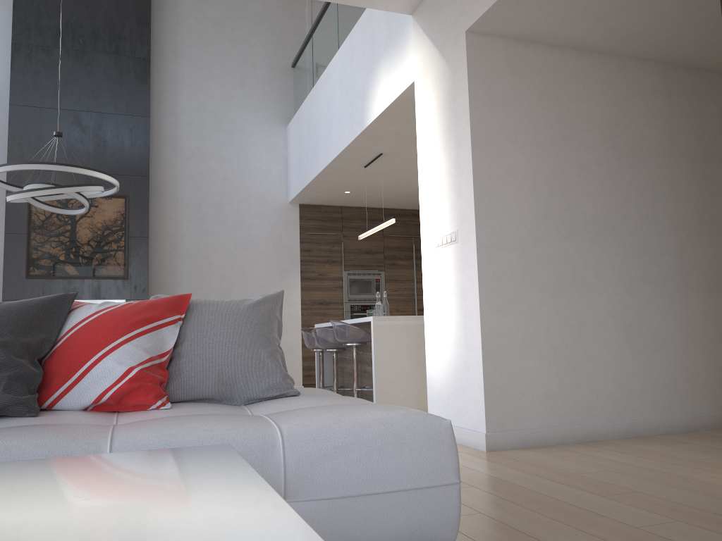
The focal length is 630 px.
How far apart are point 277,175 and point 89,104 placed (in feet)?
7.82

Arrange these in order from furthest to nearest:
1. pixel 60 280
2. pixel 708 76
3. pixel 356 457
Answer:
pixel 60 280
pixel 708 76
pixel 356 457

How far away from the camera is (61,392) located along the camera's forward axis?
2.00 meters

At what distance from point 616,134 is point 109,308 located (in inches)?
133

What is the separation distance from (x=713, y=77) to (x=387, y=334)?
311 centimetres

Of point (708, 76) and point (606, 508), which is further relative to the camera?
point (708, 76)

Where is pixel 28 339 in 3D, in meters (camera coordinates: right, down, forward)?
(-1.08, 0.22, 2.03)

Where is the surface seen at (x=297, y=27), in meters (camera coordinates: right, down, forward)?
(-0.87, -3.36, 8.65)

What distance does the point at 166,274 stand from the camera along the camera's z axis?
25.2 feet

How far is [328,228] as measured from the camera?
8.45 meters

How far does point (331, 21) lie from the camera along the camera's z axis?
269 inches

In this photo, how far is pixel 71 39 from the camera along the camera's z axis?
7.33 metres

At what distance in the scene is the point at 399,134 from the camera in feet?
18.7

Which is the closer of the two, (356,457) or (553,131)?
(356,457)

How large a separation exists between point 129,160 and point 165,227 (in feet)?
2.96

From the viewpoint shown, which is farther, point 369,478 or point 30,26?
point 30,26

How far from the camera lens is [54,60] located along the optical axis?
23.7 feet

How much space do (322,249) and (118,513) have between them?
25.3 feet

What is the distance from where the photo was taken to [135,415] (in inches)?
76.8

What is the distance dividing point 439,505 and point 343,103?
4937mm

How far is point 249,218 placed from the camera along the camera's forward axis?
8111mm

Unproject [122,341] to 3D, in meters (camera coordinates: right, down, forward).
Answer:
(-0.80, 0.24, 2.08)

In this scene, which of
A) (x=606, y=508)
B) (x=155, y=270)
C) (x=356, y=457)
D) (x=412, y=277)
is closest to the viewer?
(x=356, y=457)
